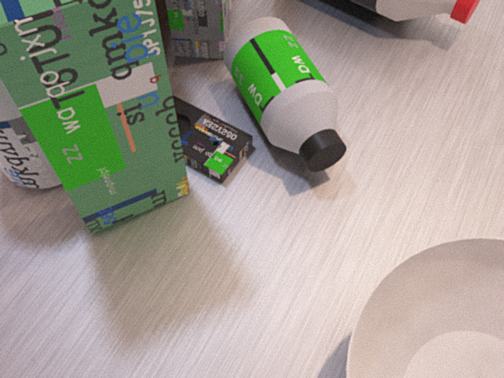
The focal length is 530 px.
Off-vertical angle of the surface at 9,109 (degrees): 0
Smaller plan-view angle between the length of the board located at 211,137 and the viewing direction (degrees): 58
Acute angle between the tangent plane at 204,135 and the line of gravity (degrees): 90
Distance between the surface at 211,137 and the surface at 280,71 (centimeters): 7
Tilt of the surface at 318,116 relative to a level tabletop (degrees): 35
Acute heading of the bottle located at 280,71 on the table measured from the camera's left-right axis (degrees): 65
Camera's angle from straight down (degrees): 31
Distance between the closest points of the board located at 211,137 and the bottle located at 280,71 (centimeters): 1
